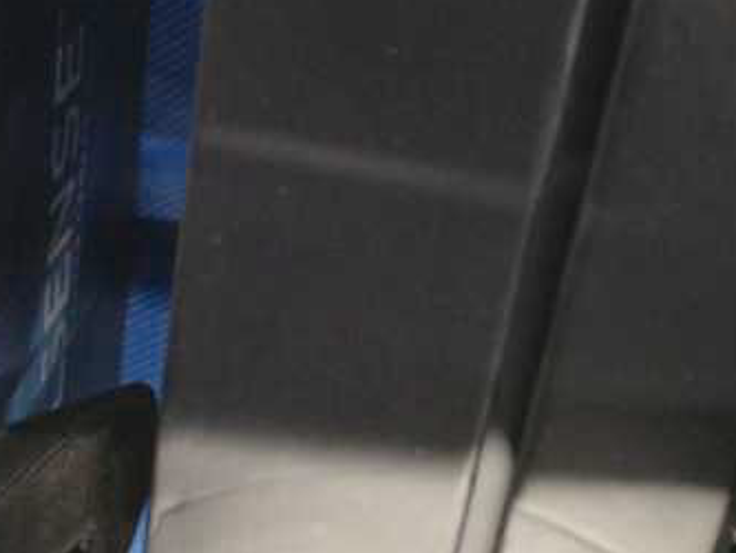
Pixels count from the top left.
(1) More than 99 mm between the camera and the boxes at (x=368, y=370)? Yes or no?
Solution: Yes
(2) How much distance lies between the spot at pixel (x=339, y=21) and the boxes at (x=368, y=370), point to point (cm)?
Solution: Around 3.2 cm
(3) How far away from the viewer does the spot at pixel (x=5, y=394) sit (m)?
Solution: Around 0.166 m
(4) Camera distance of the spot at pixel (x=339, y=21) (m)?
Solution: Around 0.117 m
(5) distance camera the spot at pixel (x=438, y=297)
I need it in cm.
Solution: Around 12.6 cm
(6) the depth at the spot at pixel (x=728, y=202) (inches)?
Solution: Around 4.7 in
